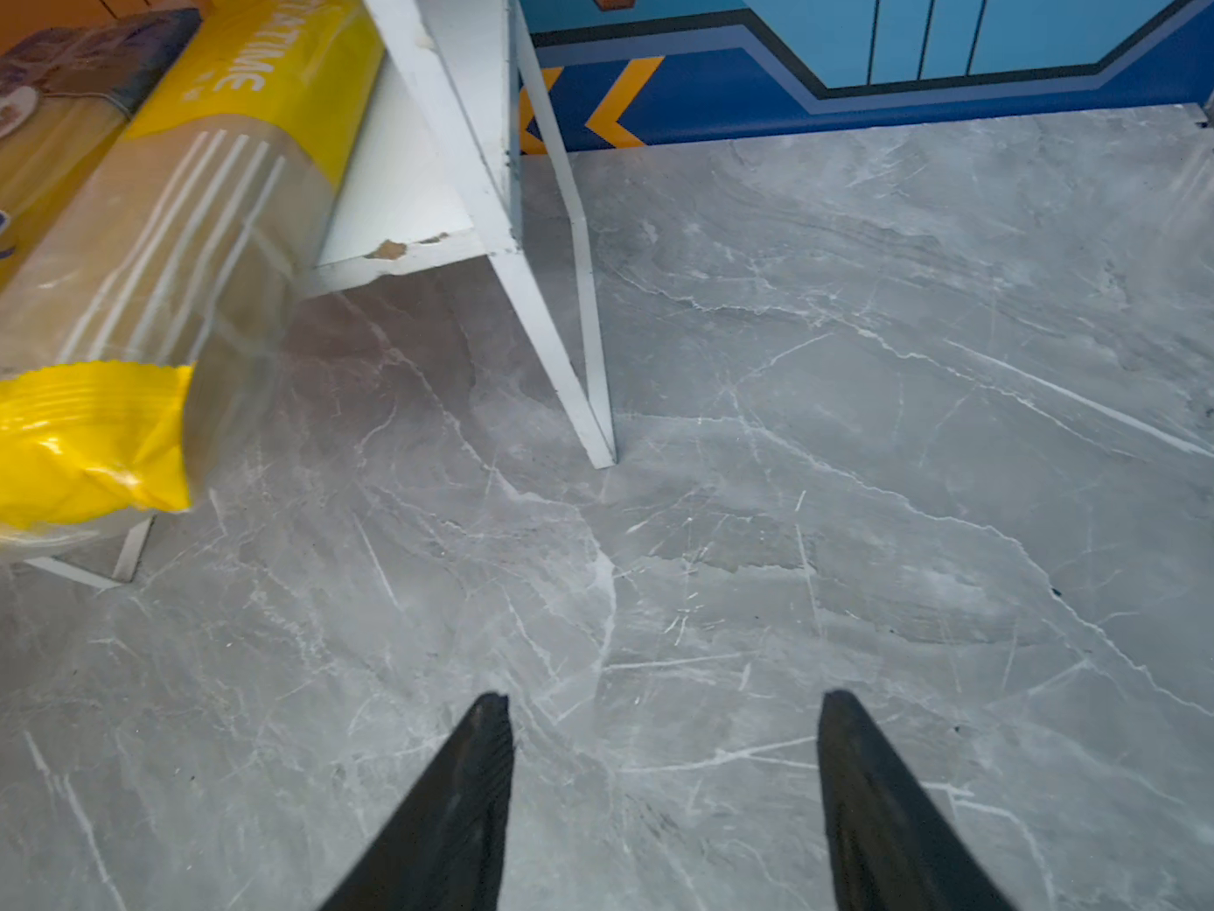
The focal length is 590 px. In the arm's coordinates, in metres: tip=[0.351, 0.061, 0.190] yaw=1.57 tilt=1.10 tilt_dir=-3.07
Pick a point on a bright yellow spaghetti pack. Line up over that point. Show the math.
Bright yellow spaghetti pack: pixel (108, 376)
Where the gripper would land: (736, 793)
Error right in the picture ≈ -0.120 m
Error up in the picture ≈ 0.064 m
Picture right, in the arm's axes = (cos(yaw), sin(yaw)) = (cos(1.57), sin(1.57)) = (0.001, 1.000)
Picture up, in the arm's axes = (-sin(yaw), cos(yaw)) = (-1.000, 0.001)
Move = error right × picture right + error up × picture up = -0.120 × (0.001, 1.000) + 0.064 × (-1.000, 0.001) = (-0.064, -0.120) m
New position = tip + move = (0.351, 0.061) + (-0.064, -0.120) = (0.287, -0.059) m
Distance to move = √((-0.064)² + (-0.120)²) = 0.136 m
Lined up before the move (within 0.02 m)? 0.136 ≥ 0.02, so no
